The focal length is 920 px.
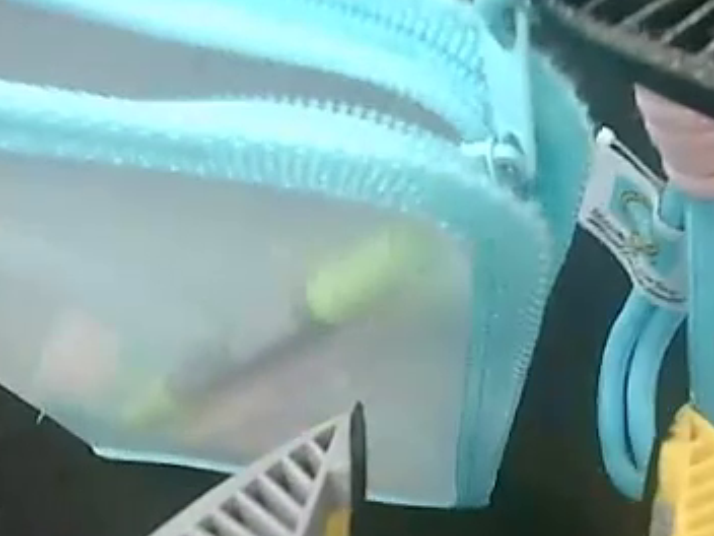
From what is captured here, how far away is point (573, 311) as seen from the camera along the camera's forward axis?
33.2 centimetres

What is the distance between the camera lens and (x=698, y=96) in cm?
10.9

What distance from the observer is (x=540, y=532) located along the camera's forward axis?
0.284 metres

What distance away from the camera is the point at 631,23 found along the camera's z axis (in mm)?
116

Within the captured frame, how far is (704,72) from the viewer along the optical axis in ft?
0.347

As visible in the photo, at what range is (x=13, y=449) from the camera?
0.310 meters

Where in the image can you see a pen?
(341, 285)

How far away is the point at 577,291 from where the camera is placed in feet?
1.106

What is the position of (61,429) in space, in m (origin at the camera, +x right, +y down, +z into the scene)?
(-0.096, 0.053, 0.314)

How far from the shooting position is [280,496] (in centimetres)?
11.1
